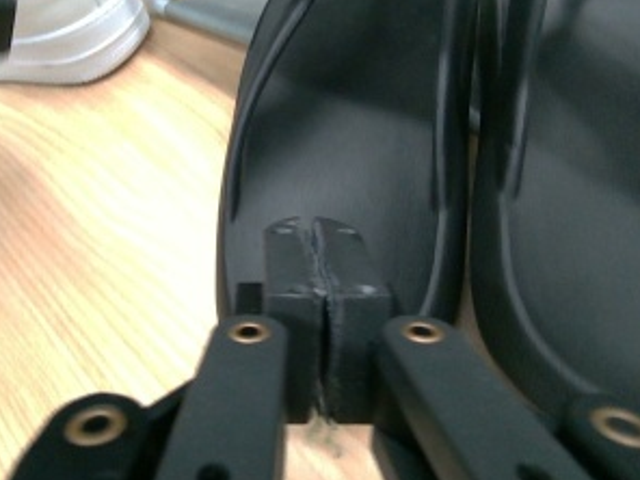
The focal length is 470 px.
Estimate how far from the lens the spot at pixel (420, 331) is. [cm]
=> 7.1 centimeters
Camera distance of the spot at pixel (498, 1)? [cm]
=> 21.7 centimeters
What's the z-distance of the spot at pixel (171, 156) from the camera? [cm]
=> 25.4 centimeters
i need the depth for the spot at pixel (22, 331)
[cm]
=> 20.5 centimeters
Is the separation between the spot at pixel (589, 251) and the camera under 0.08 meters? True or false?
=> false
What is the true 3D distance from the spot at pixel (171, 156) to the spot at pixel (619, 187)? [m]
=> 0.203 meters
